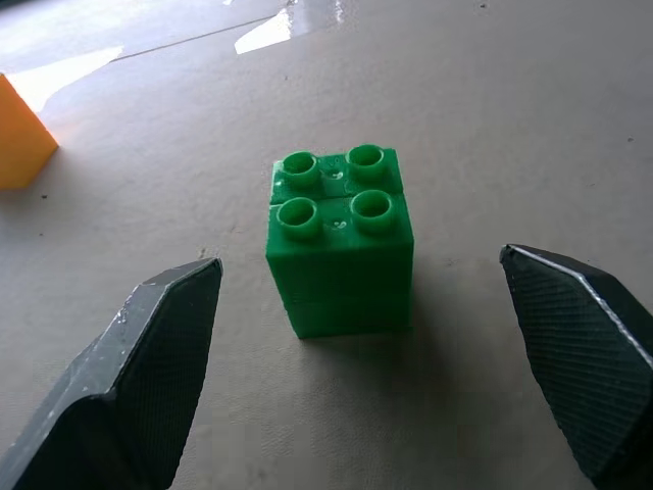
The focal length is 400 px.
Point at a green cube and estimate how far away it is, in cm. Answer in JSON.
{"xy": [339, 241], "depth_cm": 9.2}
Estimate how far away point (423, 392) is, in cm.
10.5
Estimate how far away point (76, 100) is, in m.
0.244
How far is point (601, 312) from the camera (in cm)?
6.6
